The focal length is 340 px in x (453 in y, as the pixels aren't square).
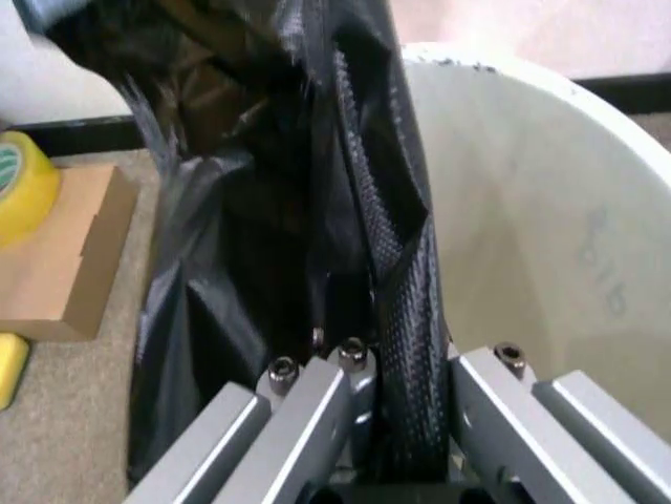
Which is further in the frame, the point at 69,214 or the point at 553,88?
the point at 69,214

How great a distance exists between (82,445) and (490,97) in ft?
1.59

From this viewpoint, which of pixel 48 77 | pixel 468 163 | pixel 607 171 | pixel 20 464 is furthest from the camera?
pixel 48 77

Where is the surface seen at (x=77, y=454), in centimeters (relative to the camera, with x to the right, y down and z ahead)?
(-29.1, 17.1, 38.8)

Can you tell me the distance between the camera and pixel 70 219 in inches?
17.47

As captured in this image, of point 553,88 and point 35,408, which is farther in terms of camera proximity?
point 35,408

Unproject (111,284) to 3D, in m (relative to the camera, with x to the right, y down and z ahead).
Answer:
(-0.298, 0.030, 0.461)

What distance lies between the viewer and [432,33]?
44.3 cm

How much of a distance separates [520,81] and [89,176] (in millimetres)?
526

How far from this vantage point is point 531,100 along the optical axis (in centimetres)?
17.0

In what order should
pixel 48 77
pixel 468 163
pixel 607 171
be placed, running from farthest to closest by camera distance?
pixel 48 77 → pixel 468 163 → pixel 607 171

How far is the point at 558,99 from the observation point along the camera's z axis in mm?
160

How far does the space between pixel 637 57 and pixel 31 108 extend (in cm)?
92.7

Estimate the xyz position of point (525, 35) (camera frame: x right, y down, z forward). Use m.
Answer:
(0.249, -0.210, 0.434)

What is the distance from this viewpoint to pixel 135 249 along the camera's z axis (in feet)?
1.59

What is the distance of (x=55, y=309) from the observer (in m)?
0.40

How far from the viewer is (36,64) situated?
521 millimetres

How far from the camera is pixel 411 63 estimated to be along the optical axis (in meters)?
0.20

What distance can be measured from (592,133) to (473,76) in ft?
0.20

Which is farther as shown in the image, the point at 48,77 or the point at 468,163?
the point at 48,77

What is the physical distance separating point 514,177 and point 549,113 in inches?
1.46

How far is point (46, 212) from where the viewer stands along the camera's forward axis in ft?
1.48

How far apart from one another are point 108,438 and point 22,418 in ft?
0.38
